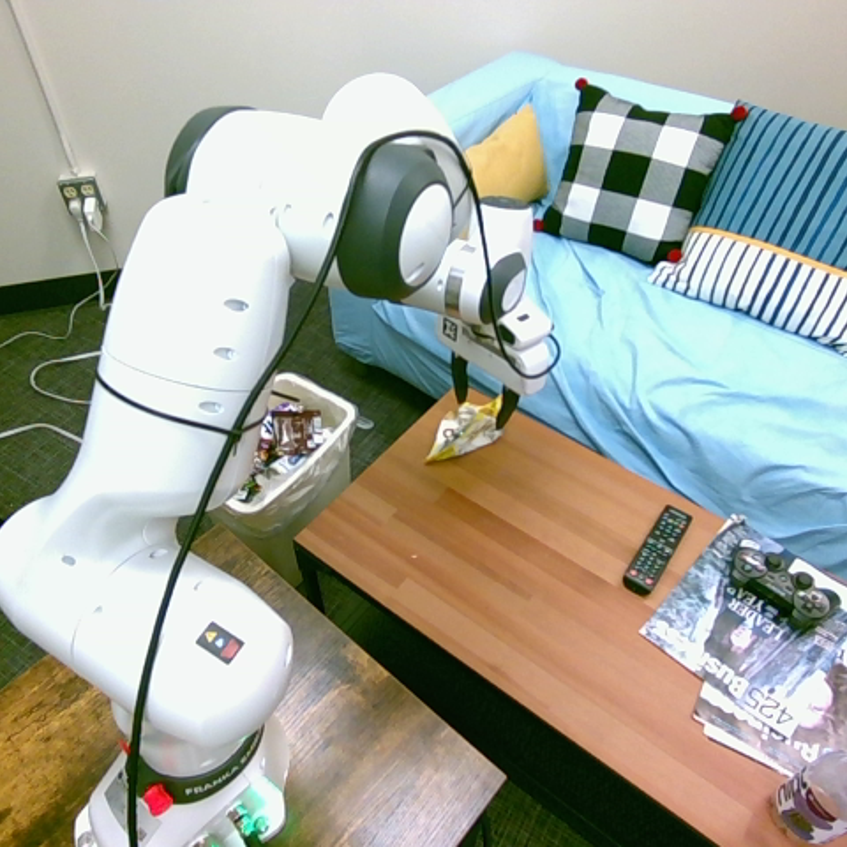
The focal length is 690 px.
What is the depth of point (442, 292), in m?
0.841
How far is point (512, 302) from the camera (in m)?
0.860
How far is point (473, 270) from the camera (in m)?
0.821
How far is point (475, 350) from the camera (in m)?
1.020
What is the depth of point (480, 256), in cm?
82.7
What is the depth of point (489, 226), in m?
0.850
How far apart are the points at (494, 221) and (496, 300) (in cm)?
10.6
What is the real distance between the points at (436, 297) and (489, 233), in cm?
10.1
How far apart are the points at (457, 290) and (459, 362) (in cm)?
25.6
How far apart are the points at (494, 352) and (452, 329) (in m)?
0.090
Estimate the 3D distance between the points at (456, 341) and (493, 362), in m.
0.081
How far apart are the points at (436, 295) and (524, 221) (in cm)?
14.9
